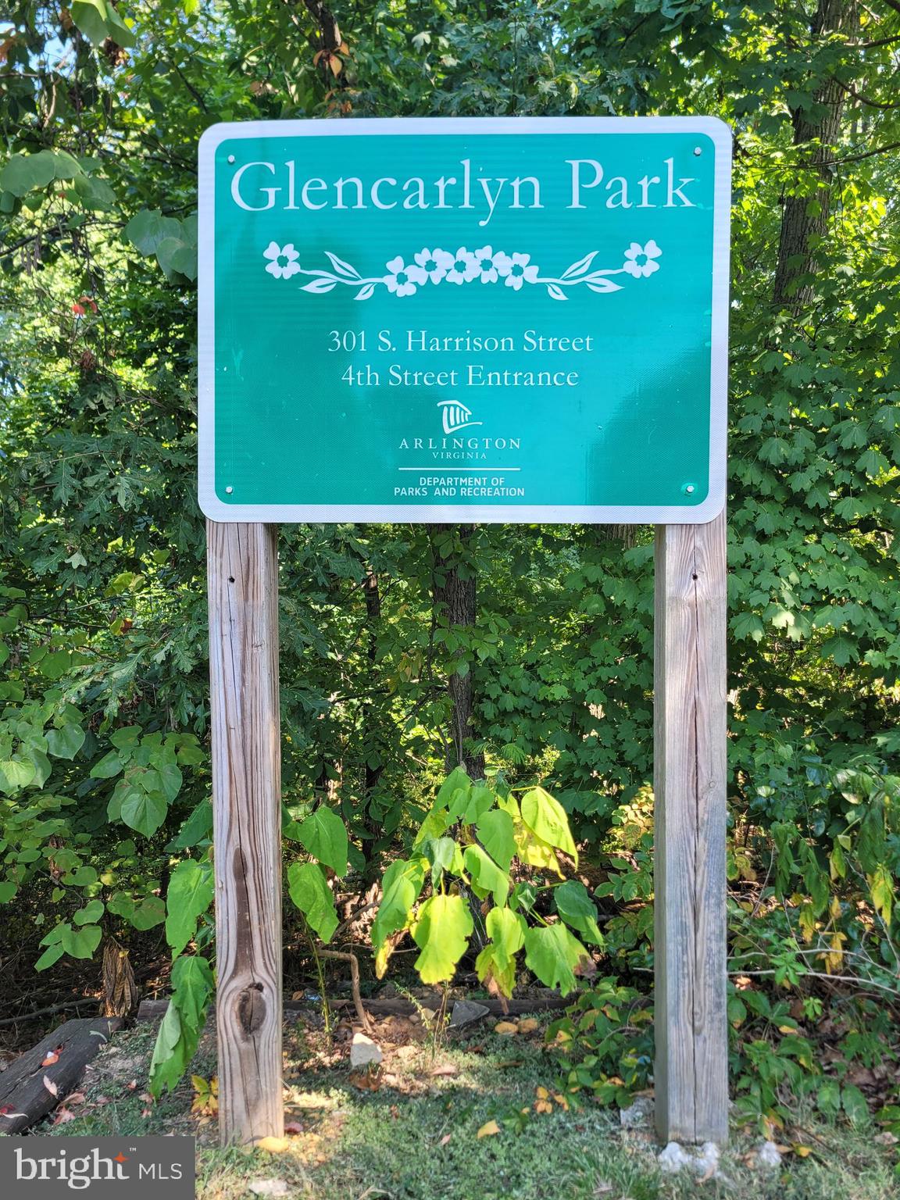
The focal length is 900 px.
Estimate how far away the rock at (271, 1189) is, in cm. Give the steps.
Edges: (248, 1187), (288, 1187)
Actual size ≈ 8.7 cm
Size in pixels = 288 - 248 = 40 px
Depth = focal length · actual size / size in pixels = 900 · 8.7 / 40 = 195.7 cm
